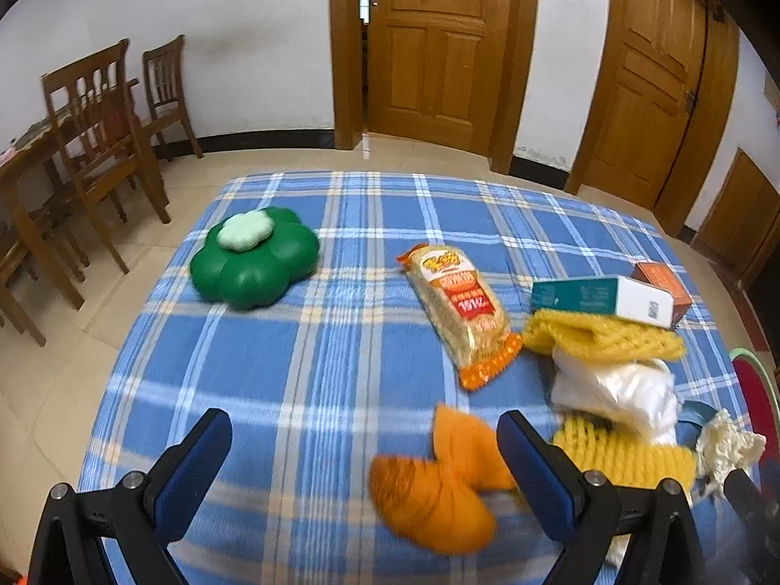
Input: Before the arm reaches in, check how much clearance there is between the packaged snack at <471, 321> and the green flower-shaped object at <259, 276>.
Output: 55mm
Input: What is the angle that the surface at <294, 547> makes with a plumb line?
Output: 90 degrees
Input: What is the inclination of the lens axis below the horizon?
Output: 48 degrees
